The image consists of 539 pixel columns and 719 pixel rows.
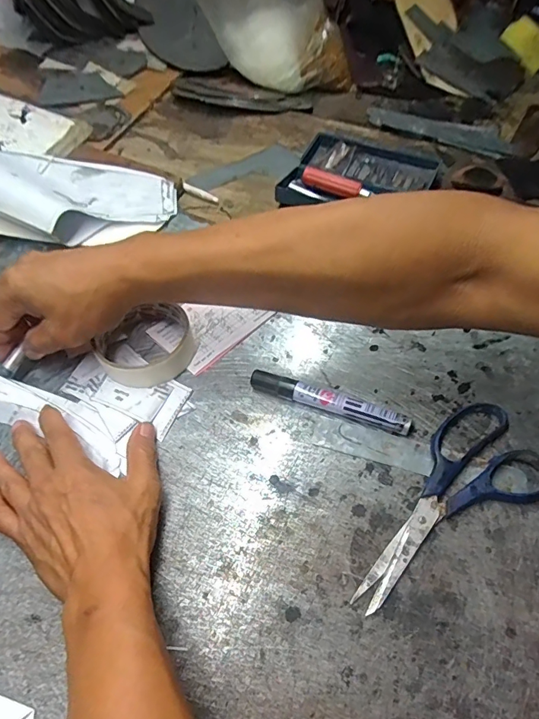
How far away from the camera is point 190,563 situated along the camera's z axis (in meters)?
0.283

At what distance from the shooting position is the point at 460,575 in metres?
0.264

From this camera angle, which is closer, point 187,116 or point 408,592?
point 408,592

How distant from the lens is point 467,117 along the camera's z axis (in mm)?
712

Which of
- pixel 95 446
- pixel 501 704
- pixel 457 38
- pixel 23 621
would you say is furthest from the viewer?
pixel 457 38

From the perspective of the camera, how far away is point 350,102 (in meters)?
0.744

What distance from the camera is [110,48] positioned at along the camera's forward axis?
79.9 cm

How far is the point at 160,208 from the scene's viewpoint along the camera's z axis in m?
0.518

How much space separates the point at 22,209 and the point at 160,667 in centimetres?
42.8

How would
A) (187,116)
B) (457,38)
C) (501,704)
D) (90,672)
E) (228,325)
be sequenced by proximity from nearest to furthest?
(90,672) → (501,704) → (228,325) → (187,116) → (457,38)

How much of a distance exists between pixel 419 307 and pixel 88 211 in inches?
14.18

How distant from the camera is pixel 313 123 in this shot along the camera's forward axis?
26.65 inches

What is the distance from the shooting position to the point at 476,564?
0.877 ft

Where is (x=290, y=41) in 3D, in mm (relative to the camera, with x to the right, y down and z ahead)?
(31, -409, 711)

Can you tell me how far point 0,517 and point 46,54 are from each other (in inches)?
29.41

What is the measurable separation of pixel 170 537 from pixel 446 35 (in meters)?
0.840

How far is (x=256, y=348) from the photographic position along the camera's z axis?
0.402 meters

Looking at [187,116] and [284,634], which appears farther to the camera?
[187,116]

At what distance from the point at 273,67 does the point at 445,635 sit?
0.738 meters

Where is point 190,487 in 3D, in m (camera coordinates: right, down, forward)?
(-0.061, 0.101, 0.321)

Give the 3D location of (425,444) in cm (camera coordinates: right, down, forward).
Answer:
(12.1, 7.0, 32.8)

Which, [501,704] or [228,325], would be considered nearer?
[501,704]

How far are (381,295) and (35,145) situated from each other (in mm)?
484
